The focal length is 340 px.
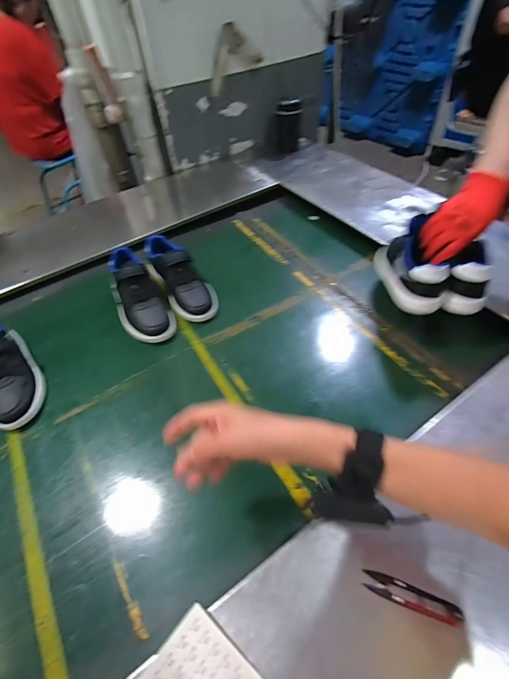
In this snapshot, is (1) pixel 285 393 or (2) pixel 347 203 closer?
(1) pixel 285 393

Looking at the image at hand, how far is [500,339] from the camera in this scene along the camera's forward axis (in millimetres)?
783

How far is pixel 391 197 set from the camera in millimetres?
941

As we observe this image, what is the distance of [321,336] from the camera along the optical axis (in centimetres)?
69.1

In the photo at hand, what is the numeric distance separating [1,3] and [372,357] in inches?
73.05

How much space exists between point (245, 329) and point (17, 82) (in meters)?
1.531

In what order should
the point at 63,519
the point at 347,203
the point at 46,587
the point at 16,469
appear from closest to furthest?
the point at 46,587 < the point at 63,519 < the point at 16,469 < the point at 347,203

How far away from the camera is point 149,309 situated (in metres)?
0.681

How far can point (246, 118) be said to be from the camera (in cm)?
109.4

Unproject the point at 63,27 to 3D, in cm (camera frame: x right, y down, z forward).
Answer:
(-57.8, -94.4, 103.8)

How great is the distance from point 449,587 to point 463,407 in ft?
0.840

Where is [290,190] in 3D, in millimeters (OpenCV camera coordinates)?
(107, -440, 1011)

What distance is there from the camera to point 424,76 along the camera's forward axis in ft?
6.602

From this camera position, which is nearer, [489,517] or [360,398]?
[489,517]

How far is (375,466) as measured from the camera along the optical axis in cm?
30.2

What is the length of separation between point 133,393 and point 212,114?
88.3 centimetres

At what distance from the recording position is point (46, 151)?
5.240 feet

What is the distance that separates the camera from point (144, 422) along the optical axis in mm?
568

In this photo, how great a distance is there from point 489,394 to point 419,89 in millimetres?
2346

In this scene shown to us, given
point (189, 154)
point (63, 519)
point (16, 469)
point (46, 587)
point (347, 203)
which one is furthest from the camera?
point (189, 154)

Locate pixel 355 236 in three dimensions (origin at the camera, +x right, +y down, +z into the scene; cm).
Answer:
(26.0, -26.5, 88.4)

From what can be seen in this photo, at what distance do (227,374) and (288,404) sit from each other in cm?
12.7

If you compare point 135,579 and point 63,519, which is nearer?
point 135,579
